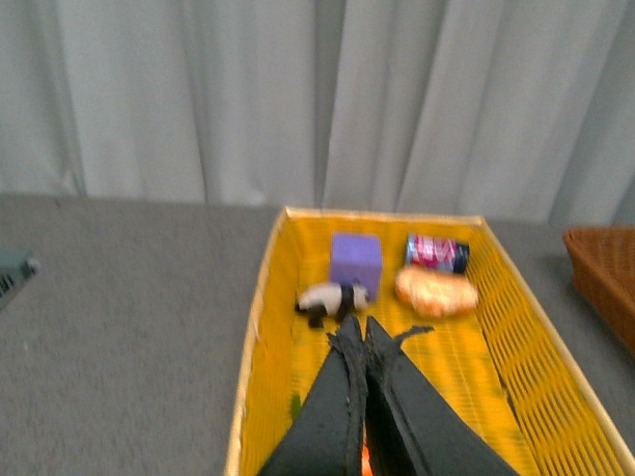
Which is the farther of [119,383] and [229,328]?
[229,328]

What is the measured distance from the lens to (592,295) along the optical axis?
52.4 centimetres

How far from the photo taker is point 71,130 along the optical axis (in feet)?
2.168

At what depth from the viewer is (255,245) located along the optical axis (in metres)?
0.617

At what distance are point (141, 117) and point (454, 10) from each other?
47.2 centimetres

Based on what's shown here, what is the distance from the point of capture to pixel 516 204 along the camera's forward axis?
71.6 cm

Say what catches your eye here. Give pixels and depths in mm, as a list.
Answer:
- yellow tray basket (256, 334): 375 mm

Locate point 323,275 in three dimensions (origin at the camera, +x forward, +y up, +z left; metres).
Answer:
(0.560, -0.051, -0.008)

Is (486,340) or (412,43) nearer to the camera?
(486,340)

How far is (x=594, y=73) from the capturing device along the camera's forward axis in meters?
0.596

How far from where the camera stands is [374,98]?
1.997 ft

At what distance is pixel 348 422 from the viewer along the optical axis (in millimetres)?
65

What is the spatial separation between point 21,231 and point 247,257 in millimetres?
350

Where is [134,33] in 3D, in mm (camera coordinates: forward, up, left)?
(573, 283, 254)

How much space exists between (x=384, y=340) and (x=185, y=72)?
24.17 inches

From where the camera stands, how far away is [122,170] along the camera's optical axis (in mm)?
690

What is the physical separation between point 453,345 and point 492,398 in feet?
0.230

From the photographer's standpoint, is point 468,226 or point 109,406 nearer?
point 109,406
